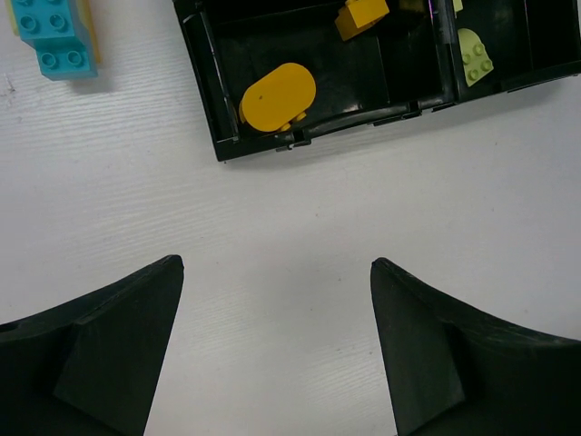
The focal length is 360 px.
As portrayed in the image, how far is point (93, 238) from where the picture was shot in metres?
0.293

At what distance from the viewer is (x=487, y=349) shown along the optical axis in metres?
0.061

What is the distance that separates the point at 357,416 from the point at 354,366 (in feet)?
0.191

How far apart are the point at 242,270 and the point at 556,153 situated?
0.357 m

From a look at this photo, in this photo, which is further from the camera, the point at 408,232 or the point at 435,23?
the point at 408,232

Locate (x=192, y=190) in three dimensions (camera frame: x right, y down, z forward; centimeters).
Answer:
(-8.2, -2.8, 30.4)

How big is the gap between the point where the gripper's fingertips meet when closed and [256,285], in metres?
0.185

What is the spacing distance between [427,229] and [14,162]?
368mm

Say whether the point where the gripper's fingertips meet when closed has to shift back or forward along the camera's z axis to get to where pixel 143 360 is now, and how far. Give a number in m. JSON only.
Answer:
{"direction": "back", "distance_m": 0.039}

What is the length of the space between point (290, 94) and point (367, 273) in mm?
184

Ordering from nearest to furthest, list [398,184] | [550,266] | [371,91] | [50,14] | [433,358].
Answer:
[433,358], [50,14], [371,91], [398,184], [550,266]

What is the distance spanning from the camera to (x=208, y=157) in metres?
0.303

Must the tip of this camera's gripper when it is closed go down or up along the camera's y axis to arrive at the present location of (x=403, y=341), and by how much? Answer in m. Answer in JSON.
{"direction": "down", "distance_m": 0.018}

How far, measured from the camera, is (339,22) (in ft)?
0.981

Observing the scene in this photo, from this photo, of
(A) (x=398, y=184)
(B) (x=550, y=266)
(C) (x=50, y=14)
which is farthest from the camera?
(B) (x=550, y=266)

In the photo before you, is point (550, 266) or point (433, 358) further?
point (550, 266)

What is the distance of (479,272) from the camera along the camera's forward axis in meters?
0.380

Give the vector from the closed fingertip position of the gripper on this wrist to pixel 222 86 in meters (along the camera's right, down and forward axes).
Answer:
(-0.041, -0.116, 0.108)

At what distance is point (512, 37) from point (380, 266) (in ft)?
1.148

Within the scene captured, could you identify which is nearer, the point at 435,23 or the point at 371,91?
the point at 435,23

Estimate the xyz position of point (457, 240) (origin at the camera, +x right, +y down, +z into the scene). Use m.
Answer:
(0.177, 0.018, 0.368)

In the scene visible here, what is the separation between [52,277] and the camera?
0.952 feet

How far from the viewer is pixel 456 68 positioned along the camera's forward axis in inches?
10.06

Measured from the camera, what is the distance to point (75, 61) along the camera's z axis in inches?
9.43

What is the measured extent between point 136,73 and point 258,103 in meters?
0.103

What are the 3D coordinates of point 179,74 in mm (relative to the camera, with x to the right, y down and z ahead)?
(-88, -122, 289)

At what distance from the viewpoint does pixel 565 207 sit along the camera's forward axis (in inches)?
15.43
